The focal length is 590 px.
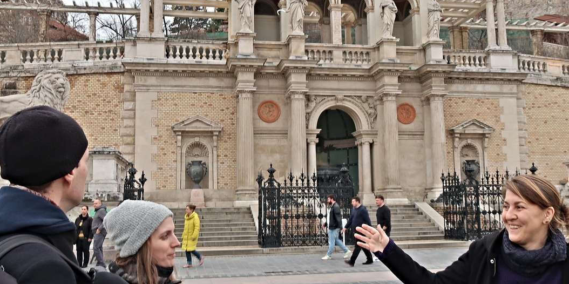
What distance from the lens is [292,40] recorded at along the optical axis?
24.5 m

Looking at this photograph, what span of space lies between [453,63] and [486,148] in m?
4.29

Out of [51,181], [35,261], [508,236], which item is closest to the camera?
[35,261]

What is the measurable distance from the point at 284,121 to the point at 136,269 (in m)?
22.2

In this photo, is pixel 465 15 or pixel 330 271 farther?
pixel 465 15

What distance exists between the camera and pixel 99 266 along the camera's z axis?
10867 millimetres

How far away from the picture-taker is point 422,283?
3.34m

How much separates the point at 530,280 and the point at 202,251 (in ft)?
47.6

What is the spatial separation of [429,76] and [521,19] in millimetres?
19621

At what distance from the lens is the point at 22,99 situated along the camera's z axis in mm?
14657

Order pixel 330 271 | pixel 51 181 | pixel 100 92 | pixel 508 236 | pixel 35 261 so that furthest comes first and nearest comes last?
pixel 100 92, pixel 330 271, pixel 508 236, pixel 51 181, pixel 35 261

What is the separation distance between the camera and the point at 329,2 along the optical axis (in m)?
28.5

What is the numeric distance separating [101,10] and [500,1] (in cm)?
2087

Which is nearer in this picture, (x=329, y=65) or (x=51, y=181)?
(x=51, y=181)

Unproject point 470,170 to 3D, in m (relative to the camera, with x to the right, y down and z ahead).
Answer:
(8.40, 1.28, 26.28)

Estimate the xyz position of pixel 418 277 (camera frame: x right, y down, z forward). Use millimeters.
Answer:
(764, 772, 3335)

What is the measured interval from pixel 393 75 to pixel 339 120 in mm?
4602

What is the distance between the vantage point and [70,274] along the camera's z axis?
5.72ft

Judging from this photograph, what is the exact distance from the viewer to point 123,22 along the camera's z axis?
4647cm

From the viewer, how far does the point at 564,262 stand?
2989mm

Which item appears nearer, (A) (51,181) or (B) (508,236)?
(A) (51,181)

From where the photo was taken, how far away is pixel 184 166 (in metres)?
24.4

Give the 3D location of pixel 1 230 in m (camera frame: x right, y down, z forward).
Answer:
(-0.86, 0.27, 1.80)
